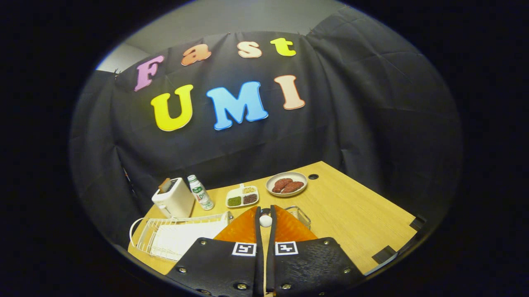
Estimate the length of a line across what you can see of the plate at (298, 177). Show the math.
Real size: about 19.8 cm
Edges: (266, 187), (307, 181)
Size in the image = sqrt((307 - 266)^2 + (187 - 181)^2) = 41 px
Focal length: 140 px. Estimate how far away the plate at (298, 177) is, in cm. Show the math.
Distance = focal length * real size / size in the image = 140 * 19.8 / 41 = 67.6 cm
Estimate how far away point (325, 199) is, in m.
0.468
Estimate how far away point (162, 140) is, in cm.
67.7
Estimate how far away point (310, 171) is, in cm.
74.7
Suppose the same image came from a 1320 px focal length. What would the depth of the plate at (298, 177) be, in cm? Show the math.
Distance = focal length * real size / size in the image = 1320 * 19.8 / 41 = 637.5 cm
